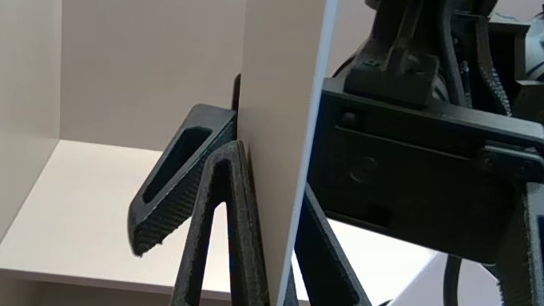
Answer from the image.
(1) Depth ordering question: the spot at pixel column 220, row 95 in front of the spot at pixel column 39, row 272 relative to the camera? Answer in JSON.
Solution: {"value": false}
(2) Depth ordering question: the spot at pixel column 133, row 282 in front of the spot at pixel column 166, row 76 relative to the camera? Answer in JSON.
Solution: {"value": true}
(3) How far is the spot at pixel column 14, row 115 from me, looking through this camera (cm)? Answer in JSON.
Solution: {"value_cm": 72.0}
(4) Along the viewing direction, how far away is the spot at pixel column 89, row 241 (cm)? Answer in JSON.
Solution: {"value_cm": 78.7}
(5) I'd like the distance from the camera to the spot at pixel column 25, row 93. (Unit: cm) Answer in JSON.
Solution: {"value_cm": 76.4}
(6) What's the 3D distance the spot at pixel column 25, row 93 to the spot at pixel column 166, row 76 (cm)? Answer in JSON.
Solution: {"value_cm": 30.4}
